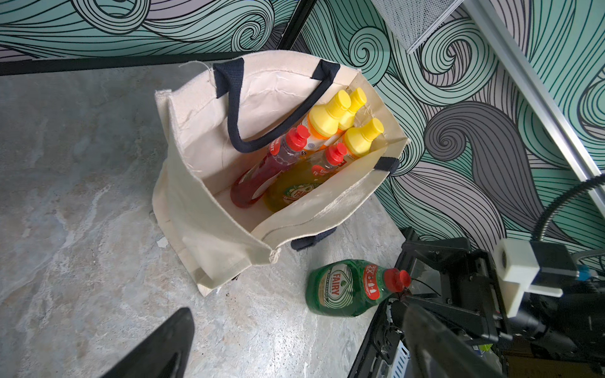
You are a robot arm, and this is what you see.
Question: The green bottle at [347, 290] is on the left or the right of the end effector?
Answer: right

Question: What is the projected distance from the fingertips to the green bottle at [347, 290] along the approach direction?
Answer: about 18.7cm

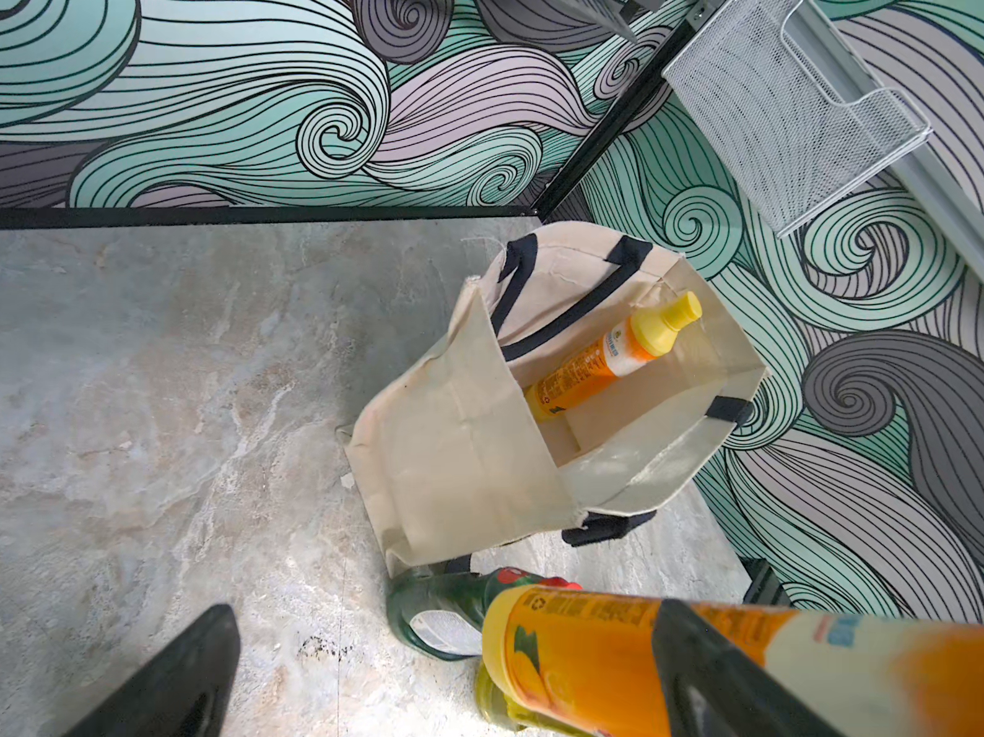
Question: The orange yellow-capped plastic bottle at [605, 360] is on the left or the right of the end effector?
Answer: right

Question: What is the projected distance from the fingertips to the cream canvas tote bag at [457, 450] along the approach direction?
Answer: about 17.0cm

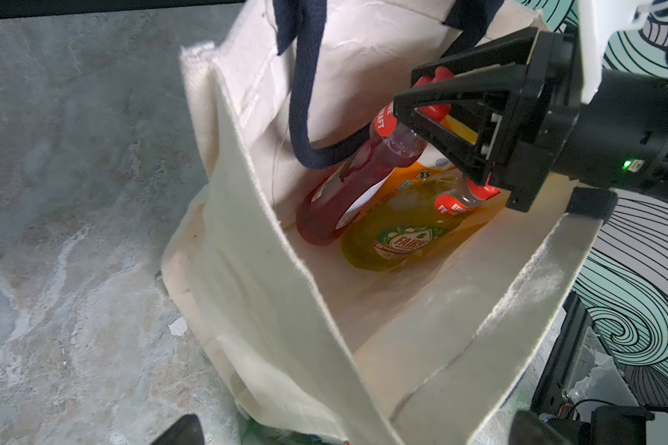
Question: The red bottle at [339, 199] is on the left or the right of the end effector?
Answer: left

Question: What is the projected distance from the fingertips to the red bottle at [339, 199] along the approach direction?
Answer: about 21.4cm

